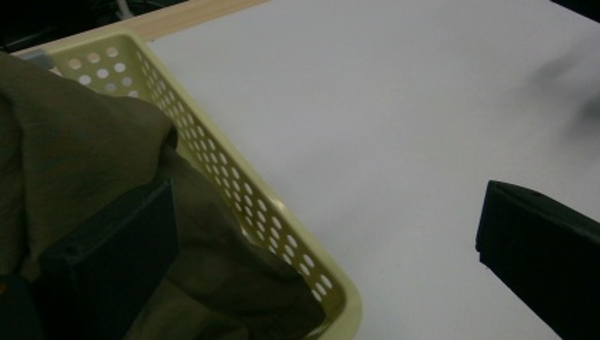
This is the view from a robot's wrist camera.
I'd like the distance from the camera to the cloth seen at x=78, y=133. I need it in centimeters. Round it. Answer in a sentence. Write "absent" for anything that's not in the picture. The cloth seen at x=78, y=133 has a depth from the camera of 12 cm.
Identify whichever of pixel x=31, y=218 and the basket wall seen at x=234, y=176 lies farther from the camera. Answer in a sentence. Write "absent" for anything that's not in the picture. Of pixel x=31, y=218 and the basket wall seen at x=234, y=176, the one with the larger depth is the basket wall seen at x=234, y=176.
